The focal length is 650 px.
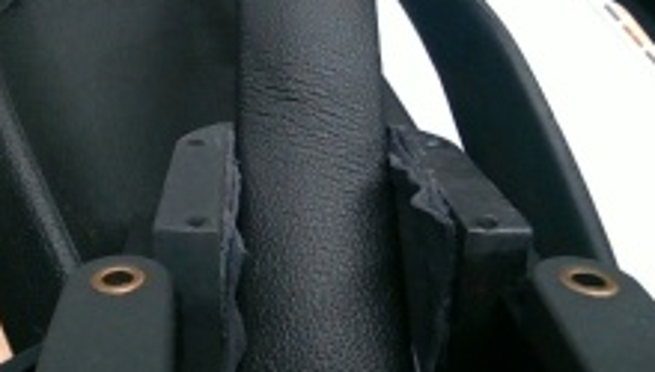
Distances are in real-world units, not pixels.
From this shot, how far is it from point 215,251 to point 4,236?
0.144ft

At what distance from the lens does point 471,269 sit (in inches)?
3.10

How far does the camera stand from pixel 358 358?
3.41 inches

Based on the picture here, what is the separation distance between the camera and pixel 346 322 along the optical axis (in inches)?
3.48

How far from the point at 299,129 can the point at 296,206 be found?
1.3cm

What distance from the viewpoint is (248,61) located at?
0.349ft

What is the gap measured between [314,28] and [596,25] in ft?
0.664

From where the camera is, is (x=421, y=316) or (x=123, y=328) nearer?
(x=123, y=328)

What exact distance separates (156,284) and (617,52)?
0.254 metres

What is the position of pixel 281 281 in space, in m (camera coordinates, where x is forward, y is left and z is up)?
(0.090, 0.007, -0.013)

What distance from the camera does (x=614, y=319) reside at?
70mm

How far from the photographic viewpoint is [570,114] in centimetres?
25.1

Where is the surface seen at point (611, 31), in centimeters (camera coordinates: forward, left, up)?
(27.9, -11.5, 6.4)

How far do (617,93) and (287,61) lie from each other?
19.8cm

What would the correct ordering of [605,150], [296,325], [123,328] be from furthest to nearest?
[605,150]
[296,325]
[123,328]

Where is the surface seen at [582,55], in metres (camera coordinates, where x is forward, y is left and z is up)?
(0.267, -0.099, 0.052)

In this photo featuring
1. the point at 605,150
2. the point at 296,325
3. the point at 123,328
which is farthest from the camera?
the point at 605,150

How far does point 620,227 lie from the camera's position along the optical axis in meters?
0.236

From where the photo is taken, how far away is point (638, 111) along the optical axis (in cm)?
26.5

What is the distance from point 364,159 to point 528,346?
0.037 meters

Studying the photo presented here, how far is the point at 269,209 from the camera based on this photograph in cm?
9.5

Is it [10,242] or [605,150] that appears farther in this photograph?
[605,150]
